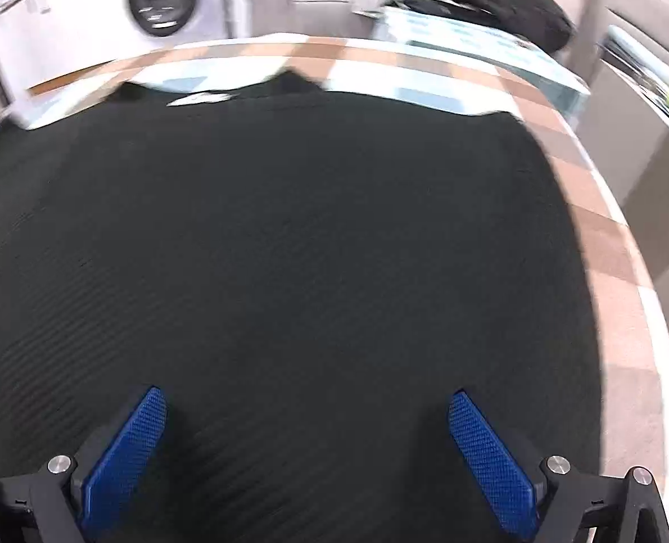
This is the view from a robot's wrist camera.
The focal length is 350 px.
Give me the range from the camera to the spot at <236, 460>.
0.103 metres
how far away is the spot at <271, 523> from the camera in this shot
0.090 metres
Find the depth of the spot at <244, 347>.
0.129 metres
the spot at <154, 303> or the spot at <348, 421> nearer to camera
the spot at <348, 421>
